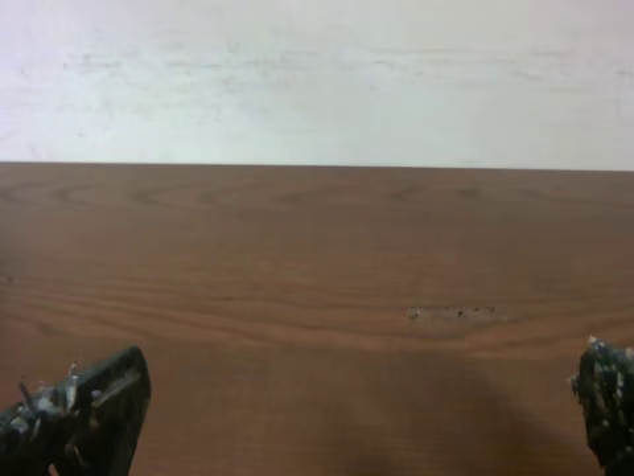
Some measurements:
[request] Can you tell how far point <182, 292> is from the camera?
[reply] 39.3 centimeters
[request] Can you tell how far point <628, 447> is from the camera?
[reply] 7.6 centimeters
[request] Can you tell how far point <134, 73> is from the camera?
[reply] 57.5 centimeters
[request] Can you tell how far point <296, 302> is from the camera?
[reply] 37.1 centimeters
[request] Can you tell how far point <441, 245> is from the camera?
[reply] 42.3 centimeters
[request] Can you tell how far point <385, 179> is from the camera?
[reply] 55.7 centimeters
